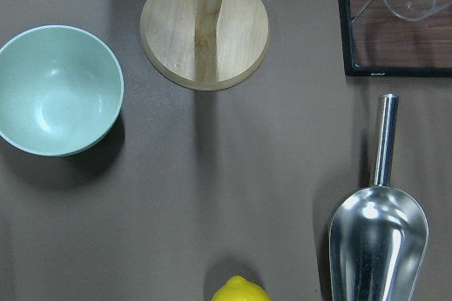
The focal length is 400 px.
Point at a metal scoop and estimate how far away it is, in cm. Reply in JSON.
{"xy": [378, 233], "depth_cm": 40.1}
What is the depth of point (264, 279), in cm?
41.8
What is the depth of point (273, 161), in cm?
44.3
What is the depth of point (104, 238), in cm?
41.9
